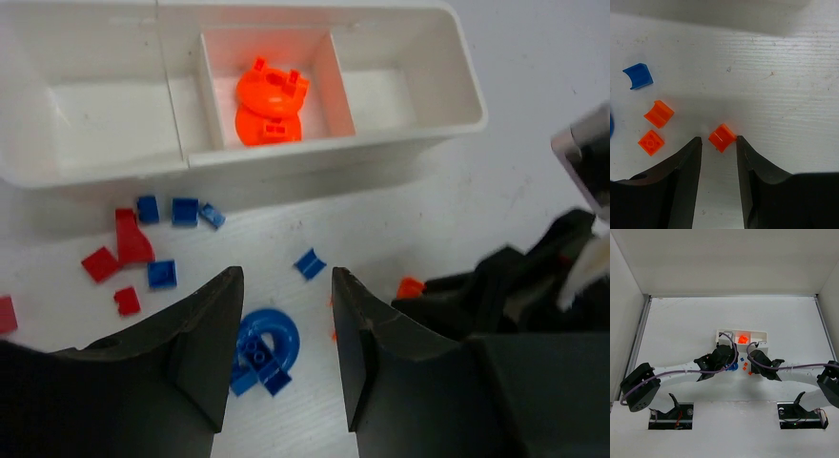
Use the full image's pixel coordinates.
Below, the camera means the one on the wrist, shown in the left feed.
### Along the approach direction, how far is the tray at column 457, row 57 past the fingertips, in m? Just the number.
0.180

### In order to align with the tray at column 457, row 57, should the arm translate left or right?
right

